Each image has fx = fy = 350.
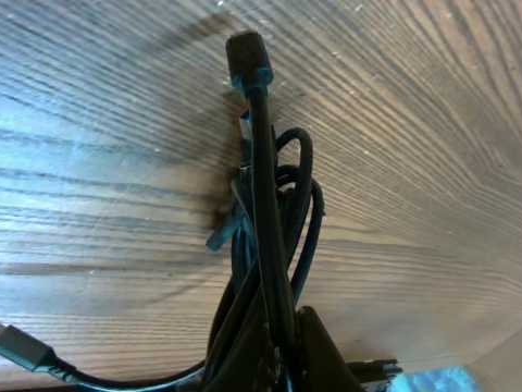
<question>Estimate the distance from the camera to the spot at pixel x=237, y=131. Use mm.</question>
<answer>163</answer>
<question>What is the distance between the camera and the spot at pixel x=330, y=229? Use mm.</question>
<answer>237</answer>
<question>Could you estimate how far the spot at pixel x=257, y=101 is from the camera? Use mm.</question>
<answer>101</answer>
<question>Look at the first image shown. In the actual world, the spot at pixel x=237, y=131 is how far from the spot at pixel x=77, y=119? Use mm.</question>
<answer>63</answer>
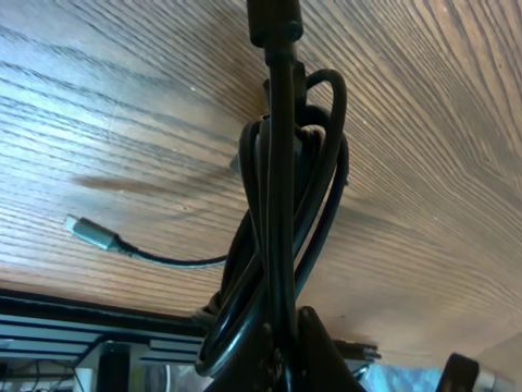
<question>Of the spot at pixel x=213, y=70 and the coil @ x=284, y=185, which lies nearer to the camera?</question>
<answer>coil @ x=284, y=185</answer>
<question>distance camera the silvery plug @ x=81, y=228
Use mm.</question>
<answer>243</answer>
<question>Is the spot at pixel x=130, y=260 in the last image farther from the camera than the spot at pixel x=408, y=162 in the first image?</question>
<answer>Yep</answer>
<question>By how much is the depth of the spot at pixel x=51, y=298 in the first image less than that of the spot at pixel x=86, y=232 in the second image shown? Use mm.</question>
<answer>47</answer>
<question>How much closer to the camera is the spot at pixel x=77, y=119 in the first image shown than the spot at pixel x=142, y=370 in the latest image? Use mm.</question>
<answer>216</answer>
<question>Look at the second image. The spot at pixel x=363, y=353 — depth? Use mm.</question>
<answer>522</answer>
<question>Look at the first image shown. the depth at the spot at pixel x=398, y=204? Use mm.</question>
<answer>242</answer>
